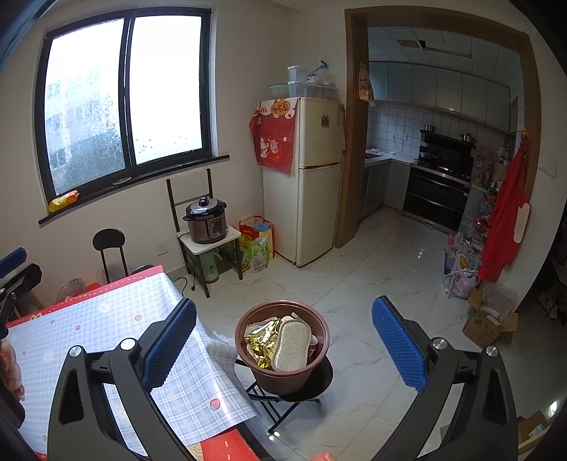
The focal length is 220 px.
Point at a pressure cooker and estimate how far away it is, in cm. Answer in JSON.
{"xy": [206, 220], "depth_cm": 133.3}
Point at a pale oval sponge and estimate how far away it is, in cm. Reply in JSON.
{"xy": [291, 346], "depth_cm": 52.7}
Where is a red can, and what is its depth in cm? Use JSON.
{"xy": [313, 348], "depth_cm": 57.1}
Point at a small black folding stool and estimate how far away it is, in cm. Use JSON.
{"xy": [296, 396], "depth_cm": 59.7}
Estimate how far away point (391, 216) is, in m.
2.828
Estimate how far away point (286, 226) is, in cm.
181.2
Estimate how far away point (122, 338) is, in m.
0.450
